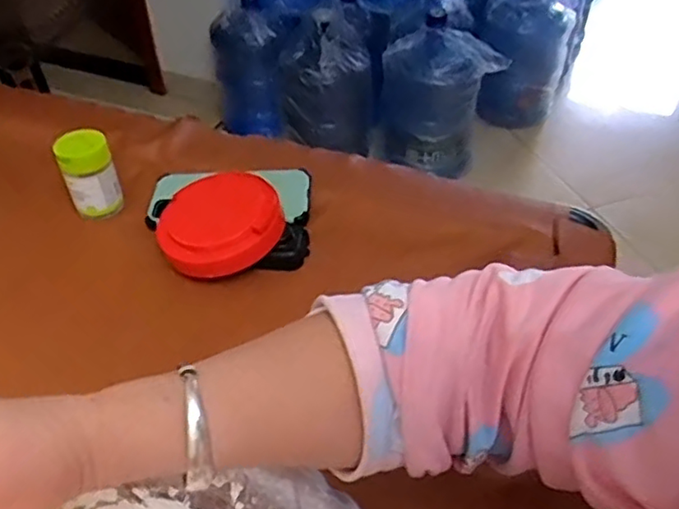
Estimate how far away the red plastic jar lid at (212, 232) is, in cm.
60.2
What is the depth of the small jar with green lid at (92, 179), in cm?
64.3
